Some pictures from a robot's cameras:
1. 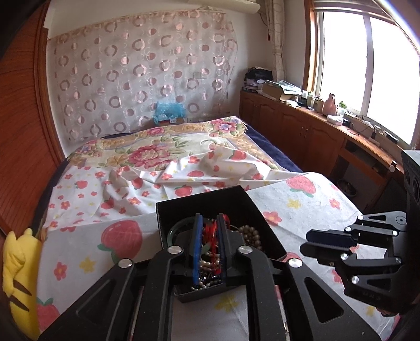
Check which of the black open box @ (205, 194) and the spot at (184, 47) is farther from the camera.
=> The spot at (184, 47)
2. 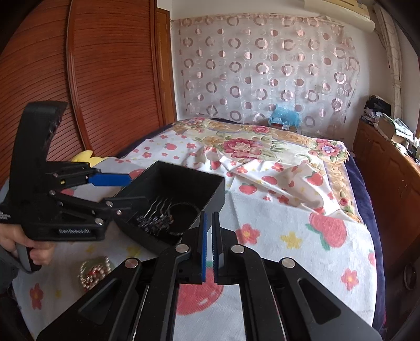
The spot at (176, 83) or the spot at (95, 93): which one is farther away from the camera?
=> The spot at (176, 83)
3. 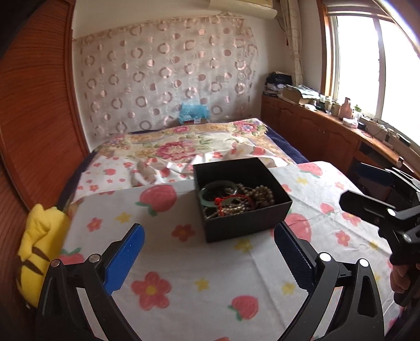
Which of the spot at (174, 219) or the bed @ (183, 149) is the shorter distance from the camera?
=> The spot at (174, 219)
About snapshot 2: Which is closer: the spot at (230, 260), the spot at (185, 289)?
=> The spot at (230, 260)
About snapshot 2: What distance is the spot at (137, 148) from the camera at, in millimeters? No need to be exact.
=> 867 mm
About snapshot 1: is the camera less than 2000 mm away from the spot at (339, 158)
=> Yes
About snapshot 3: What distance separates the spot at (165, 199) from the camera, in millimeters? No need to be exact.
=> 296 mm
